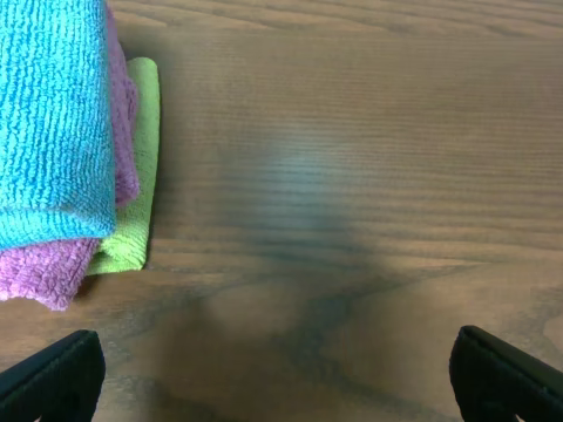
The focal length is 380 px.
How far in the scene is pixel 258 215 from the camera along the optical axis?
0.200m

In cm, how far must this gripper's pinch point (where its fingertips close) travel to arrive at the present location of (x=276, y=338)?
8.0

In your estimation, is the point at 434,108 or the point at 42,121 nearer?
the point at 42,121

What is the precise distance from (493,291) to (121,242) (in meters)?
0.182

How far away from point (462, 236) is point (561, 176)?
0.274ft

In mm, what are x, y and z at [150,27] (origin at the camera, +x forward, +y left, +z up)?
(261, 91, 128)

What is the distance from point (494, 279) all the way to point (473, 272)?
1.1 centimetres

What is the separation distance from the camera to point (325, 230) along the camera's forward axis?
0.200m

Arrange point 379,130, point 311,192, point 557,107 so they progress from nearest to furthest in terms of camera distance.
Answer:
point 311,192, point 379,130, point 557,107

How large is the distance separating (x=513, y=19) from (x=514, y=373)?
0.326 m

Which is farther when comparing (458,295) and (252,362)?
(458,295)

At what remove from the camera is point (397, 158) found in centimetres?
22.7

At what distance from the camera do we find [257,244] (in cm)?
19.3

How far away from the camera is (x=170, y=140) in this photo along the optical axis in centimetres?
21.8

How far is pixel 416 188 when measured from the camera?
0.218m

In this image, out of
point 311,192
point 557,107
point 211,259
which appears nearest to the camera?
point 211,259

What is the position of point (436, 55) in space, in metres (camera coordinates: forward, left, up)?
(0.274, -0.111, 0.111)

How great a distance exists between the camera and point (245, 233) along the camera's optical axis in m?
0.195

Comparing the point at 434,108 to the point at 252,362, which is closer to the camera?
the point at 252,362

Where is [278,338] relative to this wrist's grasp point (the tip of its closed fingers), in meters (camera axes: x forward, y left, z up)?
(0.077, -0.002, -0.024)

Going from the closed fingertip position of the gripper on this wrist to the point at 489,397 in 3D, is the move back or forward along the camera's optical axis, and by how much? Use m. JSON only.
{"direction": "back", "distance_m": 0.023}

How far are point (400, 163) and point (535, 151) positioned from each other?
9.0cm

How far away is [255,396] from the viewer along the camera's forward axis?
16.0 centimetres

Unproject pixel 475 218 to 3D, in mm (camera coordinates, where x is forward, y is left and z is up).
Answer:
(212, -107, -4)

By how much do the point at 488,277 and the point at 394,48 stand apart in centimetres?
17.0

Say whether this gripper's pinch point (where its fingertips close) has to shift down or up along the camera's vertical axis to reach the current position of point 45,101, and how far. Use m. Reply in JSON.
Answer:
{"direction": "up", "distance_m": 0.067}

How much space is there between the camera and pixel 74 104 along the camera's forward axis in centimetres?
11.8
